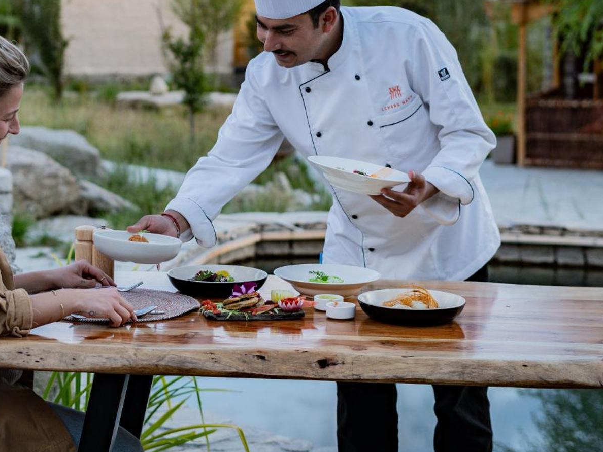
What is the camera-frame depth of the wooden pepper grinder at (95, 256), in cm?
264.8
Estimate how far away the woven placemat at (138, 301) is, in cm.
235.7
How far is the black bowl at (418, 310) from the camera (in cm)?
218.0
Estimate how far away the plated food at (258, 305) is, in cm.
226.2
